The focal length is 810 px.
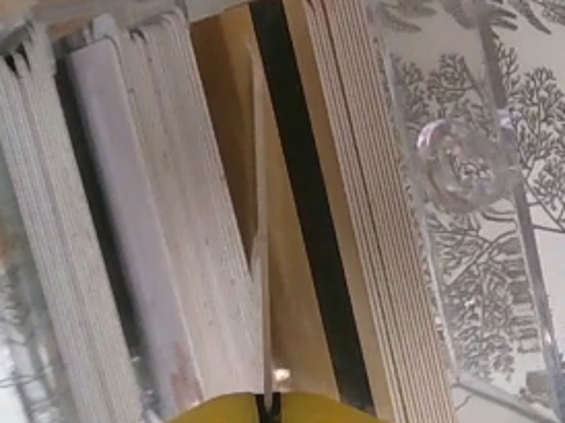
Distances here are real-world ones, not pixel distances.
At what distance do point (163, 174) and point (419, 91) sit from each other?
12.1cm

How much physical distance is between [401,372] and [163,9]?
0.247ft

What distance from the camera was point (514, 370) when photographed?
26.3 cm

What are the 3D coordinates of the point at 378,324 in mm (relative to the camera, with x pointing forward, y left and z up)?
(135, -16, -18)

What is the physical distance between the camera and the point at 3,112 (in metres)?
0.16

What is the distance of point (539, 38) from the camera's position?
0.822ft

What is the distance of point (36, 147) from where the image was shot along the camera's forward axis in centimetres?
15.8

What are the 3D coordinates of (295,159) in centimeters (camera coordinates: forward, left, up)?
(13.2, -0.2, 0.9)

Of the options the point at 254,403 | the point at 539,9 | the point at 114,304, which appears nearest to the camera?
the point at 254,403

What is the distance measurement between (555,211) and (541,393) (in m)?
0.06

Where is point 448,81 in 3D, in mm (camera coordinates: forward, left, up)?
(243, -50, 40)

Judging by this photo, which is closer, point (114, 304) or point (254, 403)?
point (254, 403)

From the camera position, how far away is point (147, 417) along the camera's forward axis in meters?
0.17

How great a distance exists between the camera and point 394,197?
0.13m

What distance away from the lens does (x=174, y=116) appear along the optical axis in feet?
0.46

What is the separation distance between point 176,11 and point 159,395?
7.7 cm

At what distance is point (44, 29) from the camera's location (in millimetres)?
156

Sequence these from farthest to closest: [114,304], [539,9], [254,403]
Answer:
[539,9] → [114,304] → [254,403]

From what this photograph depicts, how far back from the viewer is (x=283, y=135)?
0.13 meters

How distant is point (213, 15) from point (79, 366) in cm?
8.0

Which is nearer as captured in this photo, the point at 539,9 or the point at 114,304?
the point at 114,304

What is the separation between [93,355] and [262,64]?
7.2cm
